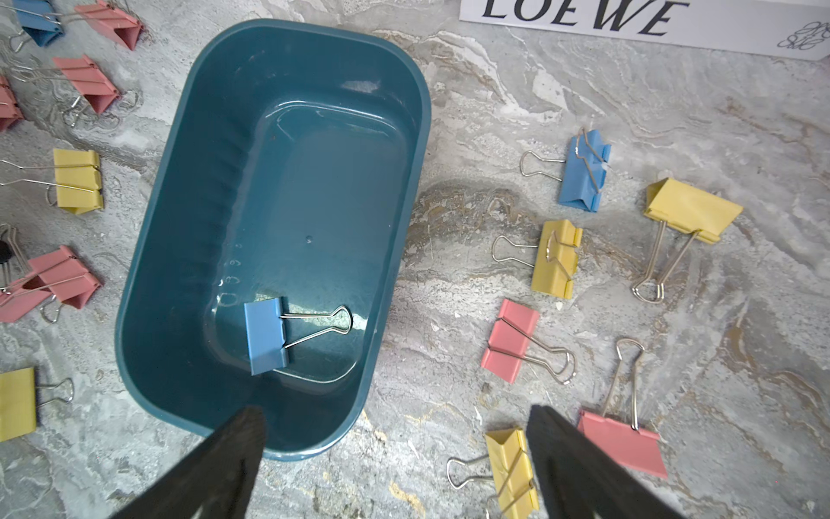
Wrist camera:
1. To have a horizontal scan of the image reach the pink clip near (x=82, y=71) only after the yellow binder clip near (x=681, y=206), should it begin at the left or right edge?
right
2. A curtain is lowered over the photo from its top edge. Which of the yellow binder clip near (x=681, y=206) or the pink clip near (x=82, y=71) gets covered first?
the pink clip
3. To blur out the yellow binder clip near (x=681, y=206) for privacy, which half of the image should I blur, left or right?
right
